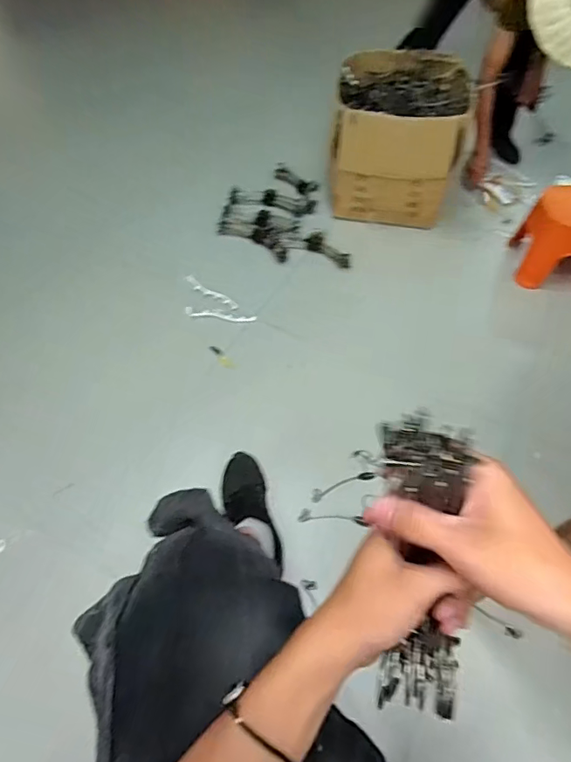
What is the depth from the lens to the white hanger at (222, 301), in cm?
148.9
